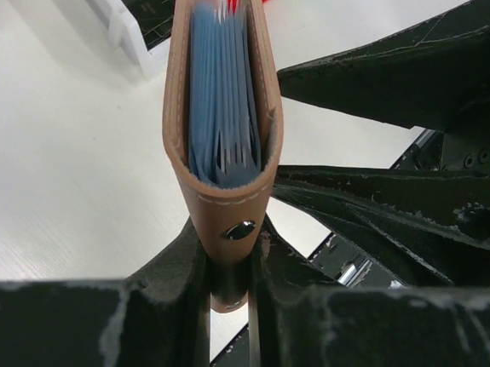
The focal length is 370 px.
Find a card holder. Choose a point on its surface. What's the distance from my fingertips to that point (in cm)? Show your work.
Where the fingertips would meet: pixel (231, 209), depth ≈ 14.9 cm
Card holder: pixel (226, 194), depth ≈ 6.6 cm
Forward = object depth - fingertip depth = 6.6 - 14.9 = -8.3 cm
Right of the fingertips ≈ 0.0 cm
Down from the fingertips ≈ -1.3 cm
Total distance = √(forward² + right² + down²) = √((-8.3)² + 0.0² + (-1.3)²) = 8.4 cm
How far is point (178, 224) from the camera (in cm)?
40.6
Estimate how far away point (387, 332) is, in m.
0.032
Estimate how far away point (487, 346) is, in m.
0.032
